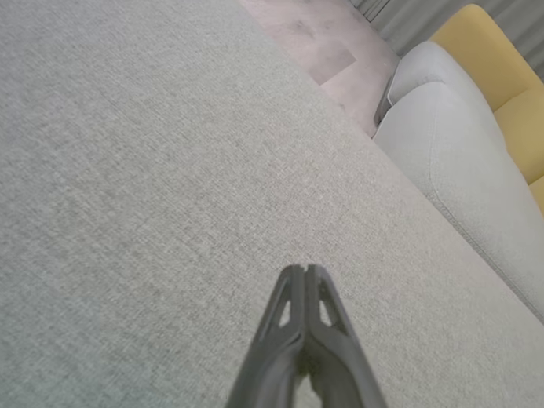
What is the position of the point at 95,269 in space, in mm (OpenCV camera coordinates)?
(-61, 23, 135)

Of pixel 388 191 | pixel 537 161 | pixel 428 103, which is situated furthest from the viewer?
pixel 537 161

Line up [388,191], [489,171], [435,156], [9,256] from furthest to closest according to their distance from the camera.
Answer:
[489,171] → [435,156] → [388,191] → [9,256]

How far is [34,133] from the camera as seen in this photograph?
0.504 feet

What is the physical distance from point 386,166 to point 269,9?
5.105ft

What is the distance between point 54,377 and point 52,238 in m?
0.05

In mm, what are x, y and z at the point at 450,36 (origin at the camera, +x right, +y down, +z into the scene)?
(1173, -1099, 2531)

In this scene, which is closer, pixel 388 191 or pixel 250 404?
pixel 250 404

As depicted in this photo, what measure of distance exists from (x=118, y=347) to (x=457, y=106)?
1.30m

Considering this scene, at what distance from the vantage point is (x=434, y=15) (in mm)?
3155

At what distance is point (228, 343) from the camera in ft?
0.48

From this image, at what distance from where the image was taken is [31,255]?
12.7cm

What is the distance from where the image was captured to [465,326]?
0.855 ft

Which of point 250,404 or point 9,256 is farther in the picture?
point 9,256

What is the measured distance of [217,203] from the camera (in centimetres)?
18.6

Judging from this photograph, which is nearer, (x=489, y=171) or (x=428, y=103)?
(x=489, y=171)

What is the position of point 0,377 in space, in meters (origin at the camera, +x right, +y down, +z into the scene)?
(-0.075, 0.048, 0.105)

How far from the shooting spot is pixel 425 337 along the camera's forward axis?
0.724ft

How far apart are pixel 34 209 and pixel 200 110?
0.11 meters

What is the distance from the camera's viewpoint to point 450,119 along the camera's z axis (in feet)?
3.33

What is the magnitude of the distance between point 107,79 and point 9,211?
88 mm

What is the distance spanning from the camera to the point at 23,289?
0.12 m

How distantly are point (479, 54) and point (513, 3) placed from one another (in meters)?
0.89
